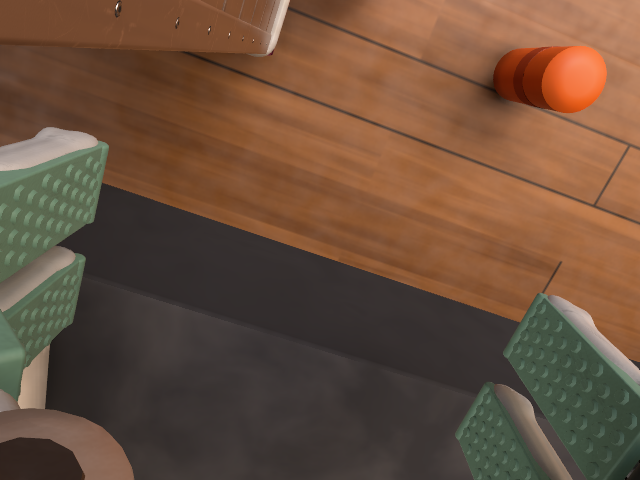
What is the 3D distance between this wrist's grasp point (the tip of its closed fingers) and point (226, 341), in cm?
5.9

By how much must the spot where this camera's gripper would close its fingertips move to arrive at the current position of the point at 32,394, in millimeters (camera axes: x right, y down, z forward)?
(-94, 36, 38)

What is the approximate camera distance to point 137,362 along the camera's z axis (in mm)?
178

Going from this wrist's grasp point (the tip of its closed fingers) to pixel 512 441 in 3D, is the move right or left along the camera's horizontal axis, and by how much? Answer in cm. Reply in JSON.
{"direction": "right", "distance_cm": 5.1}

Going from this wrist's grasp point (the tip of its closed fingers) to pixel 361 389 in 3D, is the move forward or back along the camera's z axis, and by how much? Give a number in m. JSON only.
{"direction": "forward", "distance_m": 0.056}

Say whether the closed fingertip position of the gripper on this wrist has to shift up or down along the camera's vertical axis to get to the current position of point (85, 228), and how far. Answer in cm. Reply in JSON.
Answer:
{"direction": "up", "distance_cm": 2.2}

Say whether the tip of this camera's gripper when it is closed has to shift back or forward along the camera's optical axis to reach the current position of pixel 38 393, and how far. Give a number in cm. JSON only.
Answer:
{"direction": "forward", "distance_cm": 4.3}

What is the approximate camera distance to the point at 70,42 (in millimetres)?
147

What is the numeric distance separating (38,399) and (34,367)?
0.058 feet

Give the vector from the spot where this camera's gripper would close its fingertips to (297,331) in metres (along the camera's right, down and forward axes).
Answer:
(-0.004, 0.017, 0.054)

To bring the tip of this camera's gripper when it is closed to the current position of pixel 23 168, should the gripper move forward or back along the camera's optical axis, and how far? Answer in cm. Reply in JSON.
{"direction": "back", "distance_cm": 4.4}

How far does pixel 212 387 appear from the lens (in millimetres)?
183

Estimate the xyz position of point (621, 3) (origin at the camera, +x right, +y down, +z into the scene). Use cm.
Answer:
(52.7, -41.3, 84.3)

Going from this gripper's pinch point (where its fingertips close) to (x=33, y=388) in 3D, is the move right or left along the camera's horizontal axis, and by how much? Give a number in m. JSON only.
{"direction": "left", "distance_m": 0.094}

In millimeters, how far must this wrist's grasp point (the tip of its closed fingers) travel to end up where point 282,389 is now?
69

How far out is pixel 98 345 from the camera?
176mm

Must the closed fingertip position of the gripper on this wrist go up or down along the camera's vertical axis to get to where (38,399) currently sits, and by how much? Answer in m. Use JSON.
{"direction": "down", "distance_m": 0.039}

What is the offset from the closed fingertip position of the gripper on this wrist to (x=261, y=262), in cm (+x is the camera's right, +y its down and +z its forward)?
(-2.3, -0.7, 9.7)
